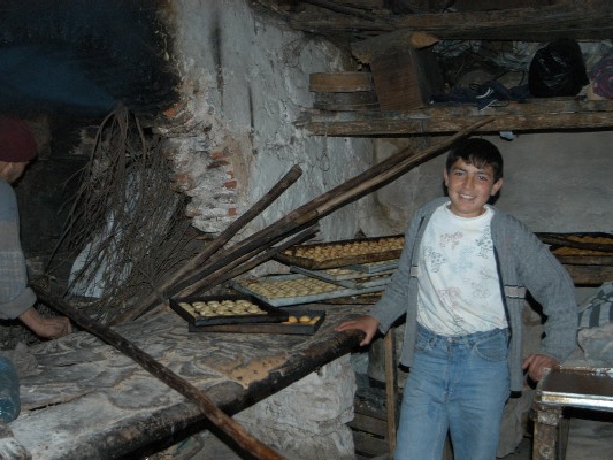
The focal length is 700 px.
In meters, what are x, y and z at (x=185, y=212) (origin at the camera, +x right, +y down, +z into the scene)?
(-0.88, -0.13, 5.08)

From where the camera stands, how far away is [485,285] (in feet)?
10.3

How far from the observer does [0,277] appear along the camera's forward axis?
3.49 metres

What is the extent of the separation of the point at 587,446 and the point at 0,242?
4.00 metres

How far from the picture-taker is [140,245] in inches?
205

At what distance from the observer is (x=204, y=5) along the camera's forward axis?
14.4ft

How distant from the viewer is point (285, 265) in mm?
5014

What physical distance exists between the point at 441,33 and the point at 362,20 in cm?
61

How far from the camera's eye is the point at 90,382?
318 centimetres

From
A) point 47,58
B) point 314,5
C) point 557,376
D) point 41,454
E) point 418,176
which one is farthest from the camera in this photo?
point 418,176

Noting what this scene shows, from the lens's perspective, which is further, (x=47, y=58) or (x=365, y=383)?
(x=365, y=383)

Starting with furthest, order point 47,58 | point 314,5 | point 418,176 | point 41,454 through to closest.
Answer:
point 418,176
point 314,5
point 47,58
point 41,454

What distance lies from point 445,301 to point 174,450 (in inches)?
105

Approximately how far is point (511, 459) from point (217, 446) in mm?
2153

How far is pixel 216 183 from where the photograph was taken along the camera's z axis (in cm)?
481

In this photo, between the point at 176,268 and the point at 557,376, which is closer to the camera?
the point at 557,376

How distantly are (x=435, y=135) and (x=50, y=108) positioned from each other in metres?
3.11

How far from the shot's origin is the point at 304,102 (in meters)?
5.49

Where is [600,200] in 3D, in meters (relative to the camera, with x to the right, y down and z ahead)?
(2.34, -0.23, 5.62)

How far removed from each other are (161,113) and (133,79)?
0.98 ft

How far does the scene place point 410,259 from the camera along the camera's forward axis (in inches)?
136

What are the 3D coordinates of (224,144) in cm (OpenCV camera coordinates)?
(-55, -57, 468)
